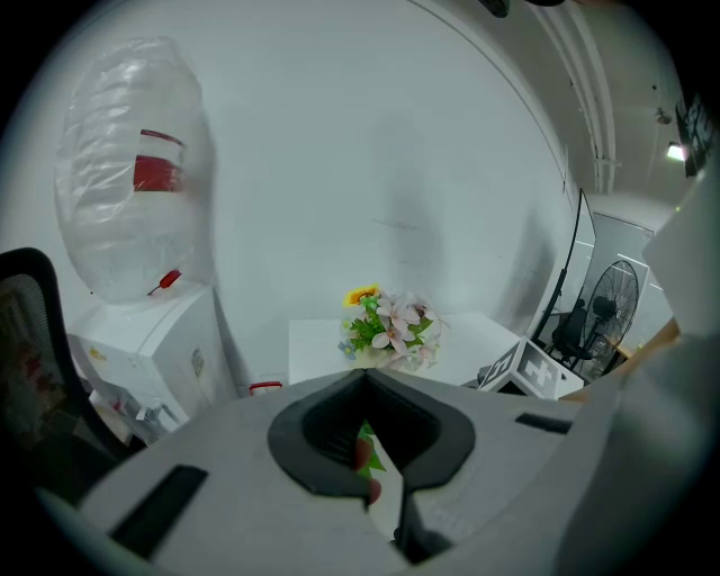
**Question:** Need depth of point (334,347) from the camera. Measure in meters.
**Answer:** approx. 0.392 m

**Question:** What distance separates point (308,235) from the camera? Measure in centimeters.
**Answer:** approx. 44.3 cm

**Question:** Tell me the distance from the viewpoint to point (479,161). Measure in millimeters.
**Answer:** approx. 533 mm

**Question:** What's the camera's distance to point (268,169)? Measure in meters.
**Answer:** approx. 0.343 m

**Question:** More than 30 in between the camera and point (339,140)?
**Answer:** nope

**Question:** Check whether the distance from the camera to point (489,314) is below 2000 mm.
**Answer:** yep

